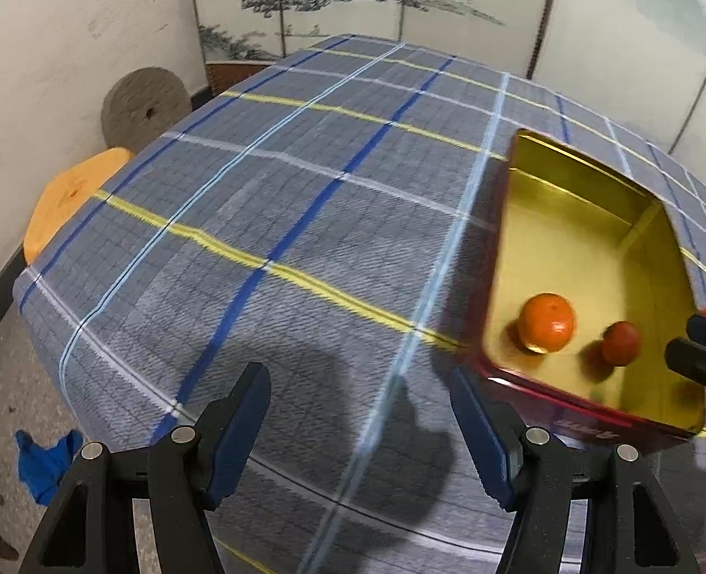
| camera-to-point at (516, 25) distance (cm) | 61 |
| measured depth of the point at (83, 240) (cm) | 23 |
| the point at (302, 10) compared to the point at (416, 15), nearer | point at (416, 15) |
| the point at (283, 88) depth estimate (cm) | 38 |
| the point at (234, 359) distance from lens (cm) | 18 |
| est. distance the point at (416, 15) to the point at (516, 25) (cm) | 36 |
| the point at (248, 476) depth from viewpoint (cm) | 14 |
